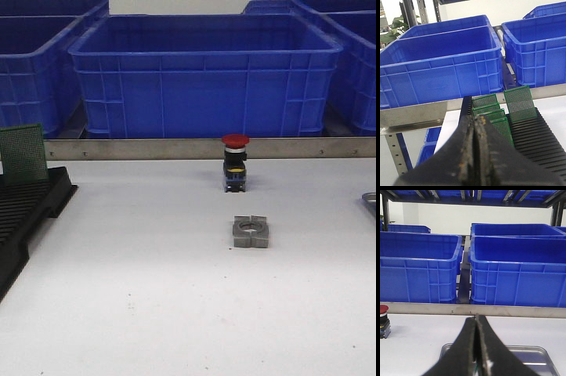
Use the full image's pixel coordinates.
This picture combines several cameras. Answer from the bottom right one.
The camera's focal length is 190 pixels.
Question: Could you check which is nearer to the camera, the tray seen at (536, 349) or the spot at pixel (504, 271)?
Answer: the tray seen at (536, 349)

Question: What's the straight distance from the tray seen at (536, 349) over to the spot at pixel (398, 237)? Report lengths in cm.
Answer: 68.4 centimeters

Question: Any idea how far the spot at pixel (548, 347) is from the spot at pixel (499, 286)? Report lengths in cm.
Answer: 20.6 centimeters

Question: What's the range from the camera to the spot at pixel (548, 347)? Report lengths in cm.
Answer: 46.7 centimeters

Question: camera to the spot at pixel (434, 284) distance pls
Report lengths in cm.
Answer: 56.9 centimeters

